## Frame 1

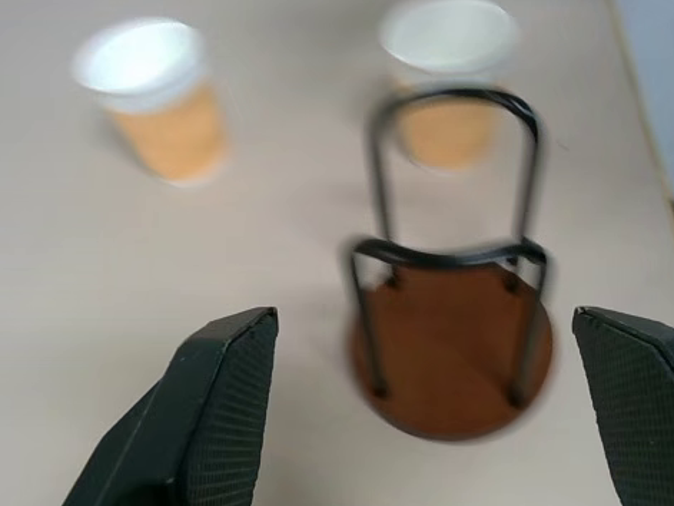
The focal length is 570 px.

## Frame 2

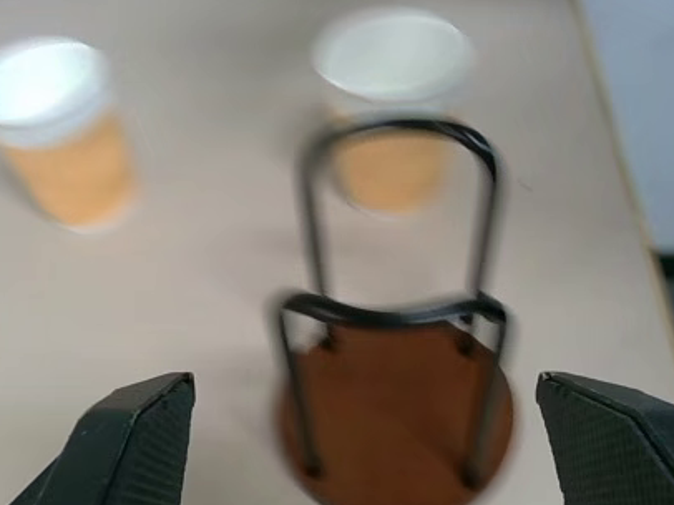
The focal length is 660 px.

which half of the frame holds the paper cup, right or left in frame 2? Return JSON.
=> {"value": "left"}
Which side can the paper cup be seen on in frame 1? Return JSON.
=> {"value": "left"}
